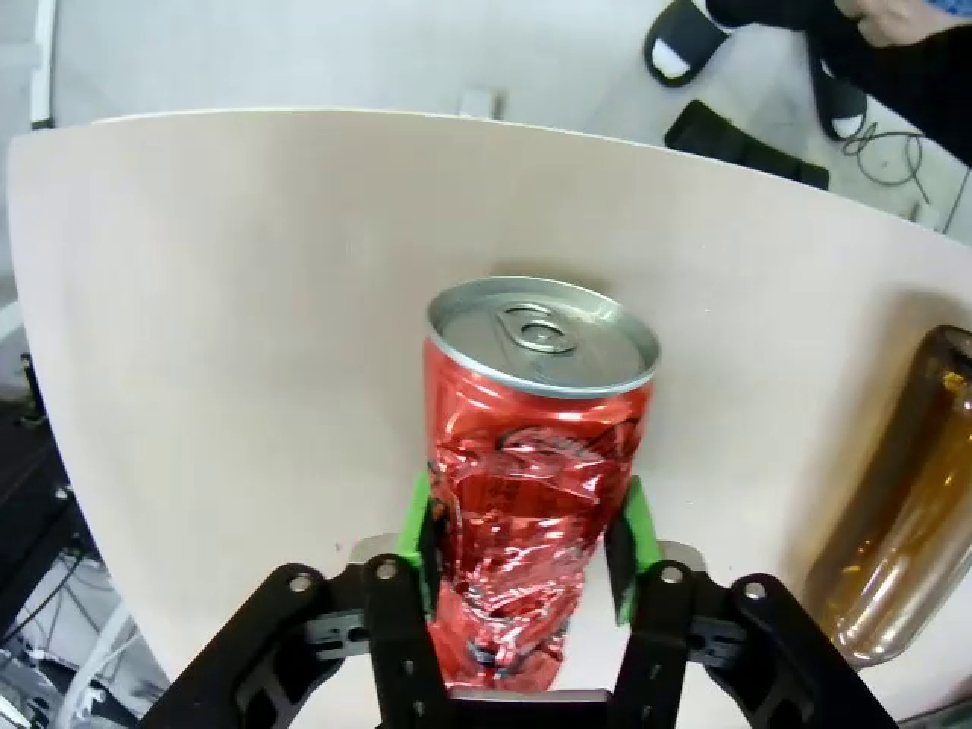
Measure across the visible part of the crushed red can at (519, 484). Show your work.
Physical size ≈ 4.4 cm
Endpoints: (430, 474), (624, 496)
Size in the image = √((624 − 430)² + (496 − 474)²) = 195 px
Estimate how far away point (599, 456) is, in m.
0.108
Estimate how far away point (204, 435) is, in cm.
16.3
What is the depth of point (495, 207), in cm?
11.9
